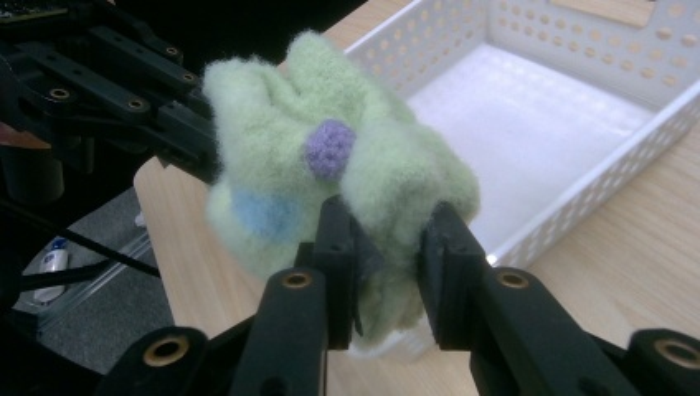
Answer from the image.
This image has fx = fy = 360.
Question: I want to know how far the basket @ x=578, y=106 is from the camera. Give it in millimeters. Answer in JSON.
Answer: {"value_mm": 288}

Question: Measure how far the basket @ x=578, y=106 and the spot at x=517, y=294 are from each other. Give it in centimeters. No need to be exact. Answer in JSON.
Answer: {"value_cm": 29}

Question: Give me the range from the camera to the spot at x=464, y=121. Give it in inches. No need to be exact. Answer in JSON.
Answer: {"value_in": 13}

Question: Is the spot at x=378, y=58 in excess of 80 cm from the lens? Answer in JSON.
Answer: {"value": false}

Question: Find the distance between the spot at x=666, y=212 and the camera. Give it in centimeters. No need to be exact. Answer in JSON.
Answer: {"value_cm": 23}

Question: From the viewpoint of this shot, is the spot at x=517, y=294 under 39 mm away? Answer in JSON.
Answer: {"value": false}

